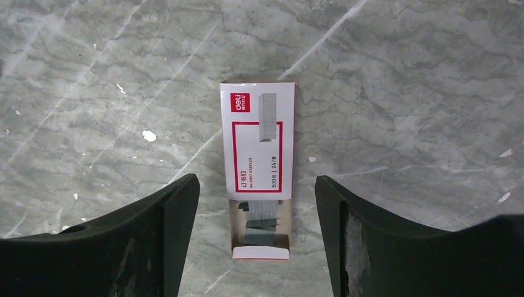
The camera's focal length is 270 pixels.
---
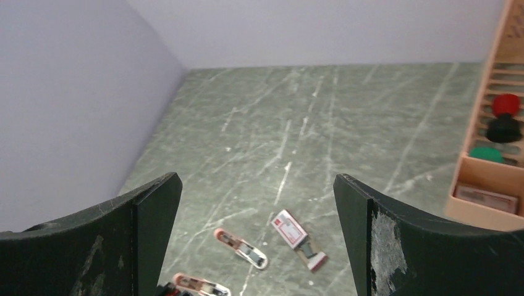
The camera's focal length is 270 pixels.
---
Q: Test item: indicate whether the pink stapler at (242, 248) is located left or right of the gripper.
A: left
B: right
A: A
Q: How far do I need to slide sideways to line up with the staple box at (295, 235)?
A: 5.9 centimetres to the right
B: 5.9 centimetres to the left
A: A
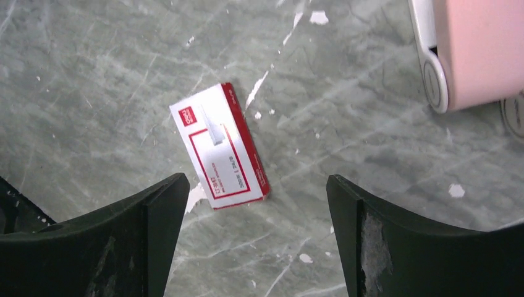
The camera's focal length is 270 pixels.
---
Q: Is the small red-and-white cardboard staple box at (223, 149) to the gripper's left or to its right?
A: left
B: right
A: A
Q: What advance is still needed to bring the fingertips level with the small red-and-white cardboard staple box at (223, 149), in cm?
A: 1.8 centimetres
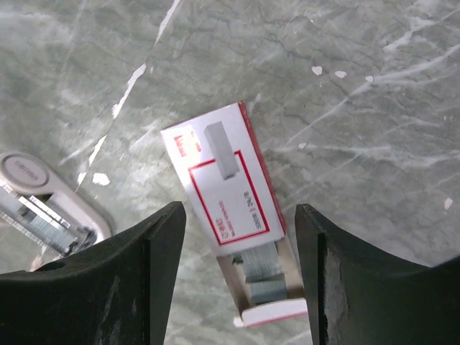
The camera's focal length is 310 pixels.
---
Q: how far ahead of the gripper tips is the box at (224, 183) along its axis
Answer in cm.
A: 0.7 centimetres
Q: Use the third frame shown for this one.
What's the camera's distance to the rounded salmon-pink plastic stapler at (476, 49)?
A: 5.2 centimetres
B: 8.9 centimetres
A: B
